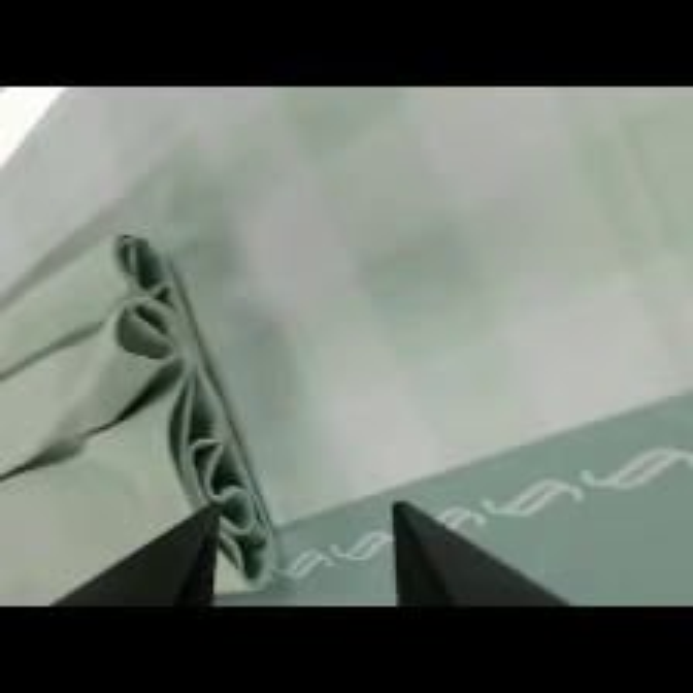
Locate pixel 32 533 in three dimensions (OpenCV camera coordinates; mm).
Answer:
(-160, 89, 423)

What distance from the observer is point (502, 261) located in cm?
22.9

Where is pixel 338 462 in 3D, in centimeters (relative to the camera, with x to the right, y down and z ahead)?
(1.5, 3.1, 28.6)

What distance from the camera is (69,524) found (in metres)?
0.40

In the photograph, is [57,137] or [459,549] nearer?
[459,549]

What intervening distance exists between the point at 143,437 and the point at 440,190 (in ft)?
0.62

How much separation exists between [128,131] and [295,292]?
10.3 centimetres

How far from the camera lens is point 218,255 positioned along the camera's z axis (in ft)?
0.96

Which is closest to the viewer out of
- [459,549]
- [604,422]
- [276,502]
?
[459,549]

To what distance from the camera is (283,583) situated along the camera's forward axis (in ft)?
1.05

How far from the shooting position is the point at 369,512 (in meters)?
0.29

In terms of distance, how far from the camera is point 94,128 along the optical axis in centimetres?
31.1

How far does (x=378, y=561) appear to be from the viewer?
0.939ft

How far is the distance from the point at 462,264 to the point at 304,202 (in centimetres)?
6.5

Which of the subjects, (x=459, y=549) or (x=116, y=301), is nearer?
(x=459, y=549)

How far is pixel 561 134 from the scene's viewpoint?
0.21 metres

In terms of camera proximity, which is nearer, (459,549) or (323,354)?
(459,549)

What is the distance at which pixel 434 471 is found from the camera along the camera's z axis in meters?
0.26

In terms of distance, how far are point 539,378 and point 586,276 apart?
36 mm

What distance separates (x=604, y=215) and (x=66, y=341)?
25.5cm

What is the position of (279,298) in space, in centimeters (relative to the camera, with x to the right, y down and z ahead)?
(-0.8, -3.4, 28.2)

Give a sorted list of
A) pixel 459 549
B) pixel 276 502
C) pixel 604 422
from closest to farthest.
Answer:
pixel 459 549, pixel 604 422, pixel 276 502

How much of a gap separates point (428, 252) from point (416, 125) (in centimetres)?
4.1
